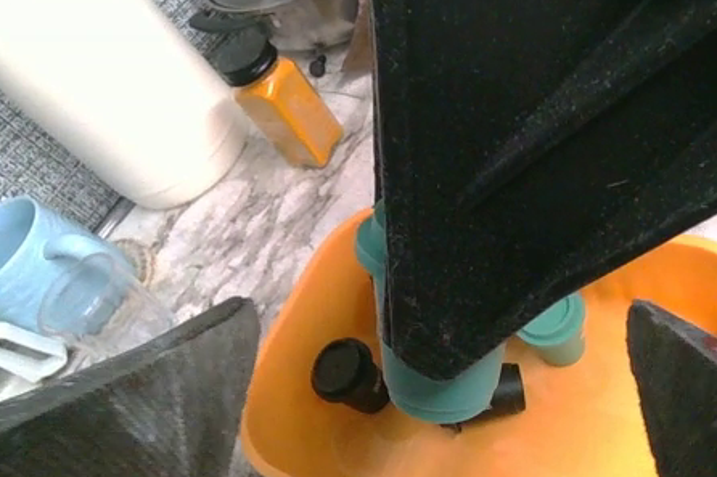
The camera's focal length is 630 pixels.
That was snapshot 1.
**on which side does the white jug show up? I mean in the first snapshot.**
left

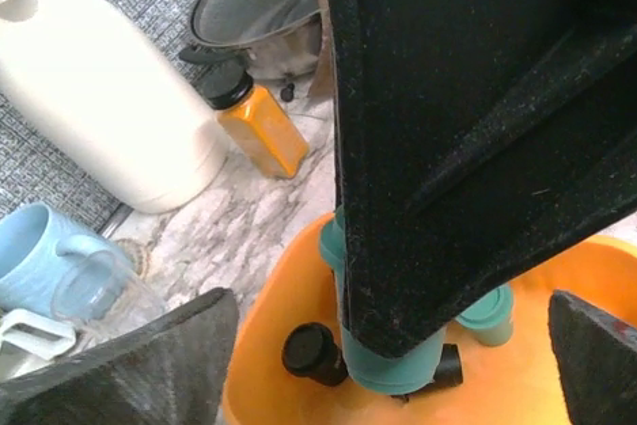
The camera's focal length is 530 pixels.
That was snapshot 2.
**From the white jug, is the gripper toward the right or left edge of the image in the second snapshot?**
right

